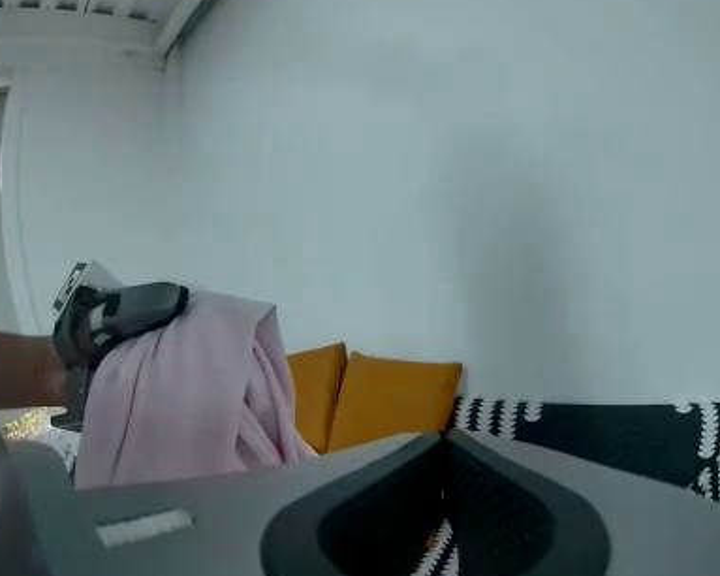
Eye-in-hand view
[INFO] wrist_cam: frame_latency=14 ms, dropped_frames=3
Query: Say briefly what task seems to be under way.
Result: Handling or folding cloth
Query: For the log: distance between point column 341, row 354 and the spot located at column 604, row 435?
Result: roughly 953 millimeters
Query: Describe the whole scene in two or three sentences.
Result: A dark gripper device on the left, with part of an arm beside it, holds up a piece of pale pink fabric. Behind it are mustard-yellow cushions and a black-and-white patterned textile against a plain pale wall. The jaws of another gripper fill the bottom of the view.
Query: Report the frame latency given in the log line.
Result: The frame latency is 14 ms.
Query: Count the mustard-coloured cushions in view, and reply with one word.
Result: Two
